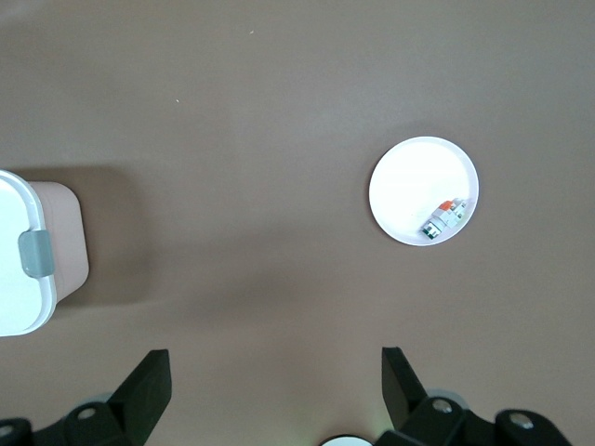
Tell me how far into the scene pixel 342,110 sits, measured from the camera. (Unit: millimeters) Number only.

603

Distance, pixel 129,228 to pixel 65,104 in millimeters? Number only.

234

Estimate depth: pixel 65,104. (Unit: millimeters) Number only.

607

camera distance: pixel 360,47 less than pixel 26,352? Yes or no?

Yes

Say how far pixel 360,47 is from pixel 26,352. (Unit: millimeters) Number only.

826

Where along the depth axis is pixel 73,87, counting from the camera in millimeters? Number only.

603

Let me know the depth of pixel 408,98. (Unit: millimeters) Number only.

598

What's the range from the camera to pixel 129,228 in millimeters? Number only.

639

